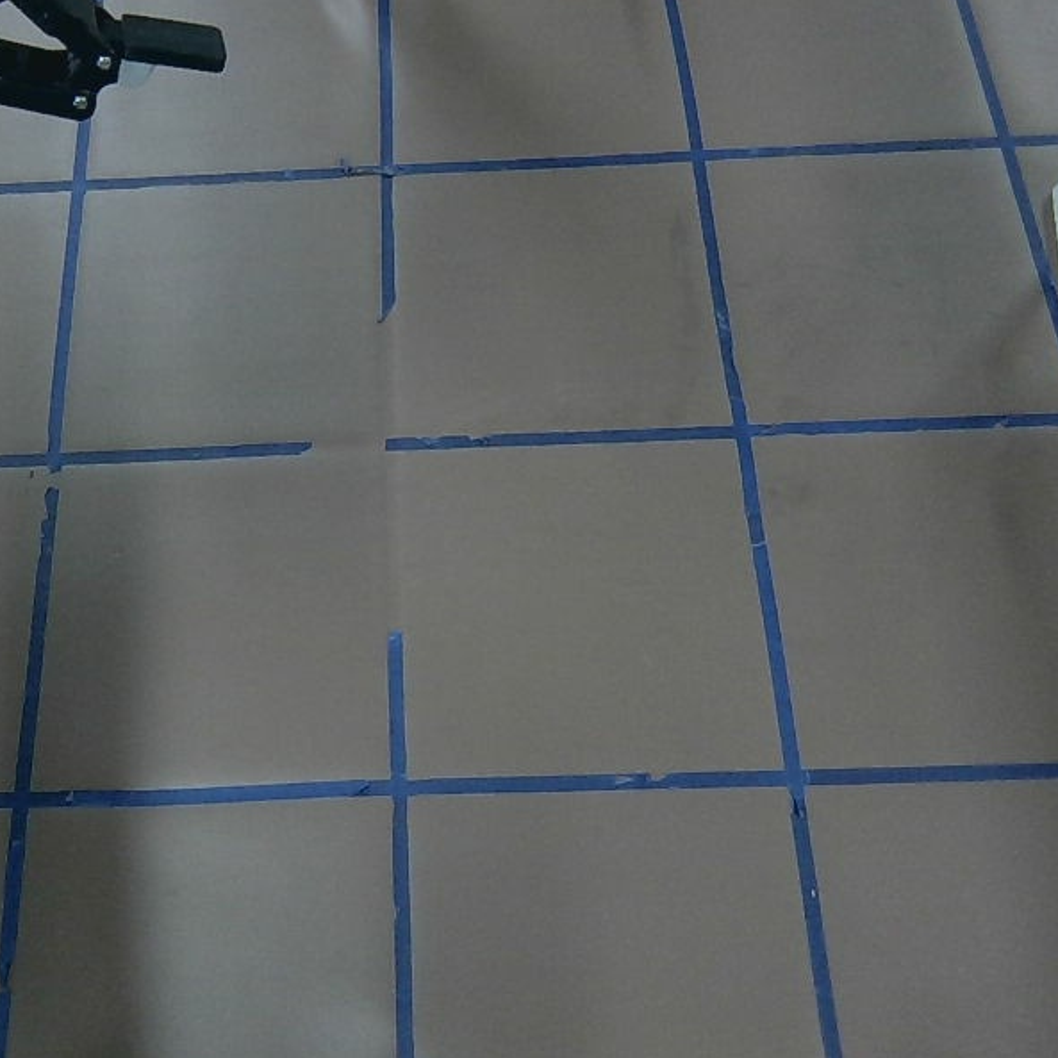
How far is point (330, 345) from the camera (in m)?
0.92
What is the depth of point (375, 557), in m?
0.85
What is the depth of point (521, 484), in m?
0.87
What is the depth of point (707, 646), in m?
0.81
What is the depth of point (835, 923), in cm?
74.1
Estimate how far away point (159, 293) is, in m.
0.95
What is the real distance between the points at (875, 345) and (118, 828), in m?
0.62
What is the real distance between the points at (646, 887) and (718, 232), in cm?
48.0
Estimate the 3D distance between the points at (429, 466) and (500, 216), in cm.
21.5
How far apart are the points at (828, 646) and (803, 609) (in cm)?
2.9
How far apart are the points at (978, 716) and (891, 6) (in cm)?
58.9
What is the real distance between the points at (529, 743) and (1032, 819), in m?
0.30
